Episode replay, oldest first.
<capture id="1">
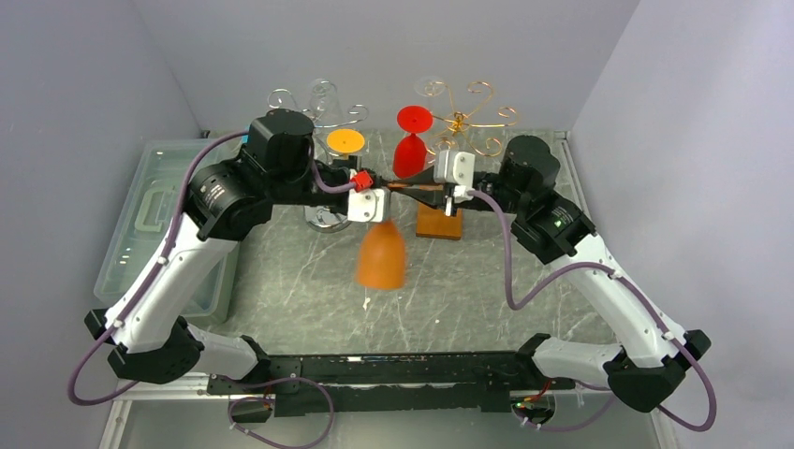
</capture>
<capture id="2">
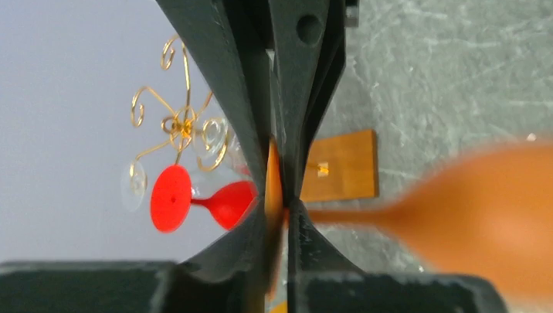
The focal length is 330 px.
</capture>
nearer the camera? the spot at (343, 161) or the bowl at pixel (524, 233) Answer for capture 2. the bowl at pixel (524, 233)
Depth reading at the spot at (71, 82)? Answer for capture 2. 640 millimeters
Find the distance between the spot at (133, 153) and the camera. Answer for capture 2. 696 millimeters
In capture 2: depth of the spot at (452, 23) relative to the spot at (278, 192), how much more 400 millimeters
